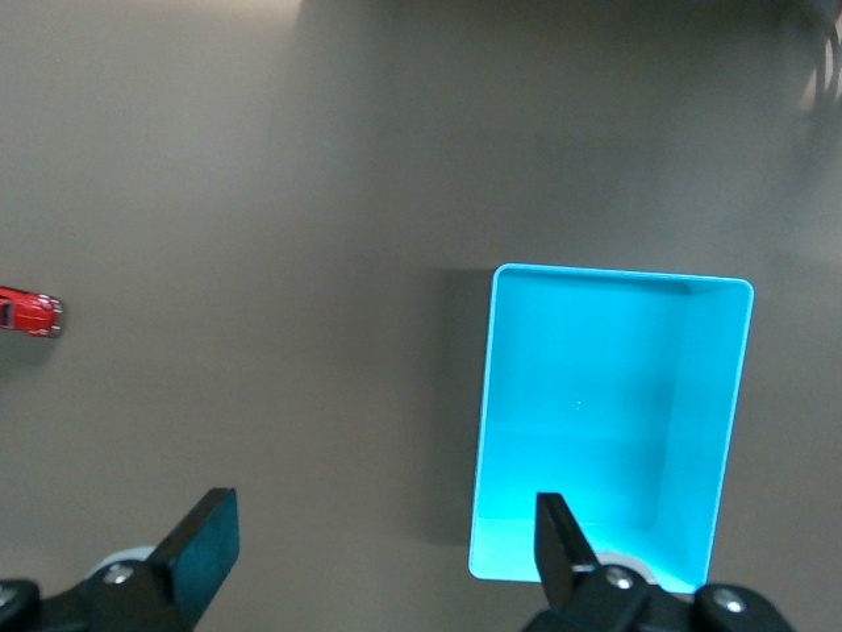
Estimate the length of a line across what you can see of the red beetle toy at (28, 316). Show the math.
Real size ~ 4.1 cm
Opposite edges: (26, 332), (33, 294)
Apparent size = sqrt((33 - 26)**2 + (332 - 294)**2) = 39 px
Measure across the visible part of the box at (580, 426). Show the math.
Real size ~ 25.2 cm
Opposite edges: (482, 418), (729, 439)
Apparent size = sqrt((729 - 482)**2 + (439 - 418)**2) = 248 px
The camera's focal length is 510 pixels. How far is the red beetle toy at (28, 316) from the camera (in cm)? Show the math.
Distance from the camera = focal length * real size / apparent size = 510 * 4.1 / 39 = 53.6 cm
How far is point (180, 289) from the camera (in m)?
0.572
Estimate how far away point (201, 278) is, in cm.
57.0
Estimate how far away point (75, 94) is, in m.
0.546
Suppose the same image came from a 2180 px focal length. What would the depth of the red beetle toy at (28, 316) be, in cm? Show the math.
Distance from the camera = focal length * real size / apparent size = 2180 * 4.1 / 39 = 229.2 cm
